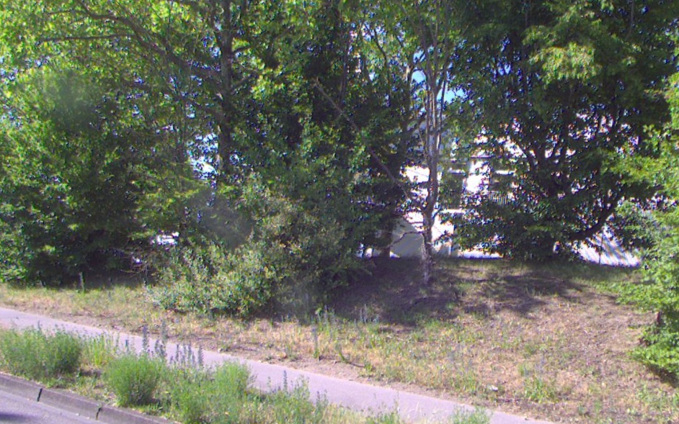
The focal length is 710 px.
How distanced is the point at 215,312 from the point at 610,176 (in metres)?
8.18

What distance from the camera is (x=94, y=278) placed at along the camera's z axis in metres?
17.9

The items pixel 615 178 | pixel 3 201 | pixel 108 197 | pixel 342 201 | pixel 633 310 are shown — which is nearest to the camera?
pixel 633 310

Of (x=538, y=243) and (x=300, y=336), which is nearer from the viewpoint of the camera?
(x=300, y=336)

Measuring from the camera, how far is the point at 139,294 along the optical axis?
51.2ft

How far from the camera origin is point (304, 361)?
11385 mm

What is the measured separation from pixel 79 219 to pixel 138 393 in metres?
10.4

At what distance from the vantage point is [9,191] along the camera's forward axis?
58.1ft

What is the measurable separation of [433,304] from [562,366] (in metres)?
3.38

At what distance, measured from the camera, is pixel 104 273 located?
17868mm

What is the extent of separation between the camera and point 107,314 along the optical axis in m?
14.8

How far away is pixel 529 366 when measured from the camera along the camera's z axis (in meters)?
10.5

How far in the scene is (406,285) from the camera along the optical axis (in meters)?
14.5

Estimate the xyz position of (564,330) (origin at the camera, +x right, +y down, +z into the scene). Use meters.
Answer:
(3.81, 1.91, 11.68)

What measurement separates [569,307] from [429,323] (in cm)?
252

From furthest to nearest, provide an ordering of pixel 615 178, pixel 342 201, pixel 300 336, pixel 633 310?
pixel 342 201
pixel 615 178
pixel 300 336
pixel 633 310

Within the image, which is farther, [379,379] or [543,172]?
[543,172]

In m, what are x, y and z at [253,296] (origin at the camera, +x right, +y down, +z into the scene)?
(-1.67, 1.59, 13.90)

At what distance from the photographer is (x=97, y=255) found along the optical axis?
19.0m

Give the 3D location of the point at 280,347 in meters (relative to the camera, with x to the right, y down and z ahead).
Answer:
(-1.01, 2.24, 12.07)

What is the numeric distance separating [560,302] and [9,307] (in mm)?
11608

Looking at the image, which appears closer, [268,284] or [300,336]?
[300,336]

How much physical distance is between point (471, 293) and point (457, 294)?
0.26m
